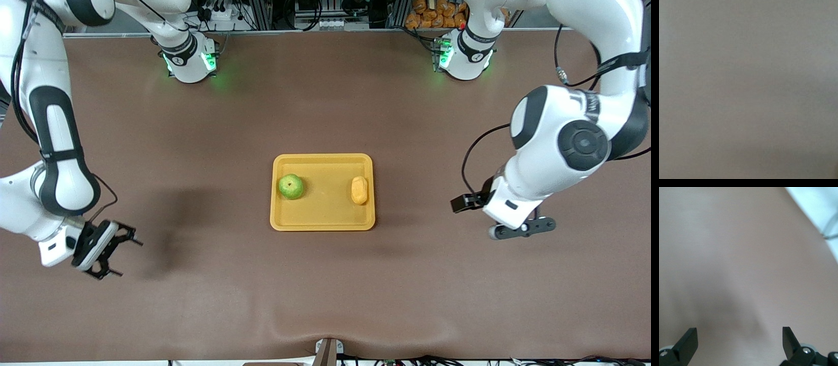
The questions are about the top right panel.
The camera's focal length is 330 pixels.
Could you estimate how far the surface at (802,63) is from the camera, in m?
0.415m

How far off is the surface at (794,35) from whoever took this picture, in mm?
410mm

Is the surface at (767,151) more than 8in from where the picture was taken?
Yep

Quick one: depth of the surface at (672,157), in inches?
16.2in

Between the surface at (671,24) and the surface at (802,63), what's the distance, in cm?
16.4cm

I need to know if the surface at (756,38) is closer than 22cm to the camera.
Nope

